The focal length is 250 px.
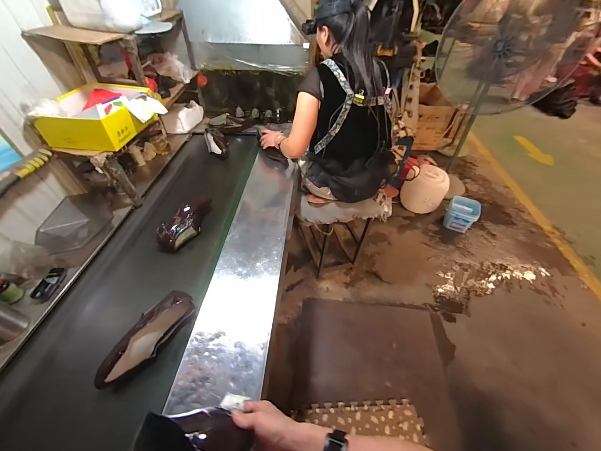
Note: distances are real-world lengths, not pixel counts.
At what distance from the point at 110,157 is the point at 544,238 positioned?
3045 millimetres

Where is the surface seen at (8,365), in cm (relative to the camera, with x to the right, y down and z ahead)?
(-92.5, 44.3, 80.4)

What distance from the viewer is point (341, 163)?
1151mm

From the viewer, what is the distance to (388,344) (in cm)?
151.9

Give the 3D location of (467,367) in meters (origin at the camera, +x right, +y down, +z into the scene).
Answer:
(1.006, 0.855, 1.530)

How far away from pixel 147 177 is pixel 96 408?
171.7 centimetres

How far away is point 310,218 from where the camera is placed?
137.4 centimetres

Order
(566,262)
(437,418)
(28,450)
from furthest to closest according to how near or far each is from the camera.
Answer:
(566,262), (437,418), (28,450)

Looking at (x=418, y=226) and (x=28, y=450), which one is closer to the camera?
(x=28, y=450)

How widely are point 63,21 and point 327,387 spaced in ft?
7.922

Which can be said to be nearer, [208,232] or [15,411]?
[15,411]

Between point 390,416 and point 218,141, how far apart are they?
1919 millimetres

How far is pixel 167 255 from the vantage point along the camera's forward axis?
3.717 feet

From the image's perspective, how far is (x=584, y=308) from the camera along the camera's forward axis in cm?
155.6

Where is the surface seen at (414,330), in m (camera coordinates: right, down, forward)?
(0.755, 0.692, 1.673)

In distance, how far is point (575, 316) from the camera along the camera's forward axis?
155.8 centimetres

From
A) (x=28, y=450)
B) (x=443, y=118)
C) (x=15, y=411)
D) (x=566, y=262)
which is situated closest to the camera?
(x=28, y=450)

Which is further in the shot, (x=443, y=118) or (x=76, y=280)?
(x=443, y=118)

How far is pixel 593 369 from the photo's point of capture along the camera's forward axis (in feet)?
4.179

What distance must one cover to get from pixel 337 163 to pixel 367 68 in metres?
0.389

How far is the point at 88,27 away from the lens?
1311 mm

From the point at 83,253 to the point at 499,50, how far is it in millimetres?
2672

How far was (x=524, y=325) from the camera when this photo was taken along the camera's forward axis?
1.551m
